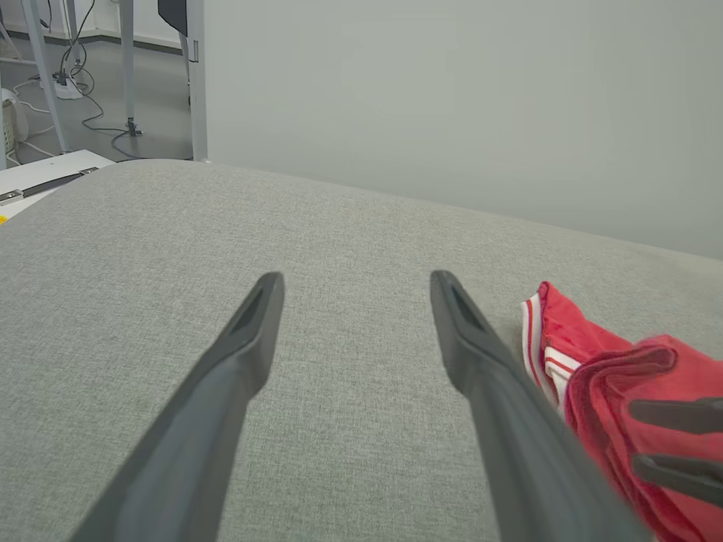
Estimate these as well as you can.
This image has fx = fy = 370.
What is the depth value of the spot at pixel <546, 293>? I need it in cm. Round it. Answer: 26 centimeters
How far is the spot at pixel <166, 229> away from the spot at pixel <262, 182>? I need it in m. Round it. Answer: 0.14 meters
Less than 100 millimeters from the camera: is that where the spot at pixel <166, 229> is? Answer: No
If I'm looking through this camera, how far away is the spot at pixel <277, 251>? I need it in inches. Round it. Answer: 12 inches
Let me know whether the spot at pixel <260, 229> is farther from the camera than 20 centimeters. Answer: Yes
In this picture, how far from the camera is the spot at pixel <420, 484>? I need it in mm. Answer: 183 millimeters
